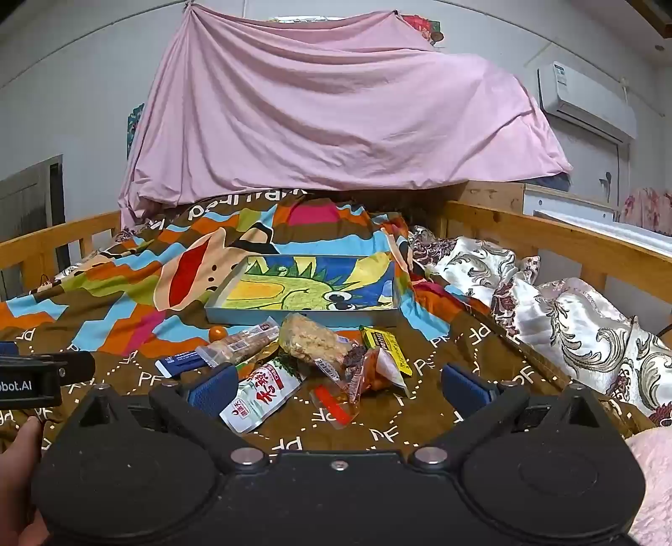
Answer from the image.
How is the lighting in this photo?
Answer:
Bright and fairly even indoors.
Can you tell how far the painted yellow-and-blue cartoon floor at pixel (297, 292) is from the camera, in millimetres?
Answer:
643 mm.
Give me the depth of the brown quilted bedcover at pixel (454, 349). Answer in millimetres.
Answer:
399 mm.
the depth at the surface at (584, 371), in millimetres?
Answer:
258 mm.
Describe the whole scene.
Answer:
A bed with wooden rails is covered by a brown, colourful patterned bedcover, with a pile of small packaged items and a shallow box with a cartoon picture on it. A large pink cloth is draped over something behind the bed, and an air conditioner hangs on the wall to the right. A black gripper fills the bottom of the view.
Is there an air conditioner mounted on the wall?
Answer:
Yes, a white one is mounted on the wall at the upper right.
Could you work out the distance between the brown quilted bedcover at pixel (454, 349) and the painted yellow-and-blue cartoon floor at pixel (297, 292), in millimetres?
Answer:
350 mm.
